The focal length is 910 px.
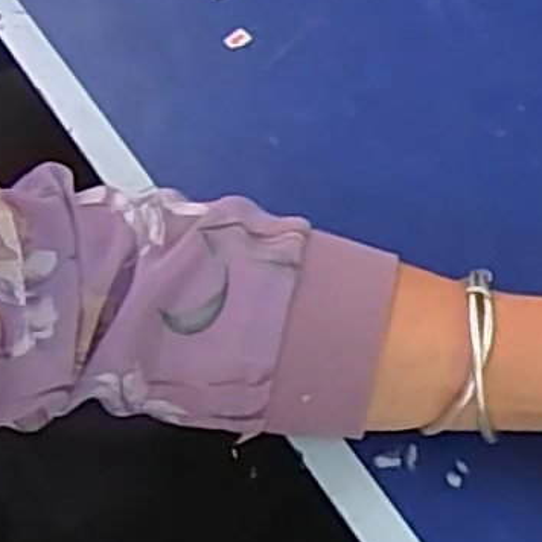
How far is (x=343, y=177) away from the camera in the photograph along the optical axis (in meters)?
0.454

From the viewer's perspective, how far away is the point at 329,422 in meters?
0.378

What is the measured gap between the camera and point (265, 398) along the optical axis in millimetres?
366

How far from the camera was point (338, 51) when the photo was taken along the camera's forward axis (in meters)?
0.473

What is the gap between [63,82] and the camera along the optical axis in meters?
0.484

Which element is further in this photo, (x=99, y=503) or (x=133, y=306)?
(x=99, y=503)

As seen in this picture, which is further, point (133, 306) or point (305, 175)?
point (305, 175)

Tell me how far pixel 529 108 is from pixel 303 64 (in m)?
0.120

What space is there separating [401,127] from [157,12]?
0.498 ft

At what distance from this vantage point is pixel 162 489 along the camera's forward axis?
49.7 centimetres

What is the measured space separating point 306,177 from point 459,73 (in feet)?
0.314

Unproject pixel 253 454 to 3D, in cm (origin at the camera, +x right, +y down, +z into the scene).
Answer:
(-0.8, 9.2, 48.4)

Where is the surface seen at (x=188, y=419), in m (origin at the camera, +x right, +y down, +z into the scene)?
(-0.032, 0.059, 0.386)

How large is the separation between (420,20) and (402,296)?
183mm

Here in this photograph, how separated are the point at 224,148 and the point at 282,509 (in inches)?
7.37

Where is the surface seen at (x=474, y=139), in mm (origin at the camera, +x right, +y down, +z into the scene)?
(102, -66, 447)

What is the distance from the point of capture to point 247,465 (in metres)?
0.487

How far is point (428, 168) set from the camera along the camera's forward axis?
0.447m

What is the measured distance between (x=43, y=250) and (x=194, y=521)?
20.2cm

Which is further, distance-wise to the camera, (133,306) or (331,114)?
(331,114)

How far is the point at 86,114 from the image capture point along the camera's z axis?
476 mm
